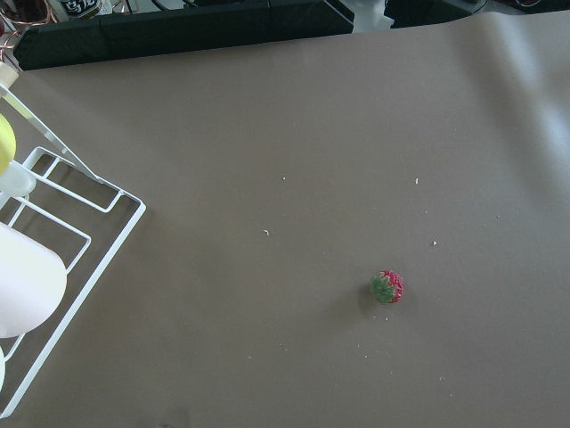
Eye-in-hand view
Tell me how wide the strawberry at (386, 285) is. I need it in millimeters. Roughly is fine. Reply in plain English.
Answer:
The estimated width of the strawberry at (386, 285) is 30 mm.
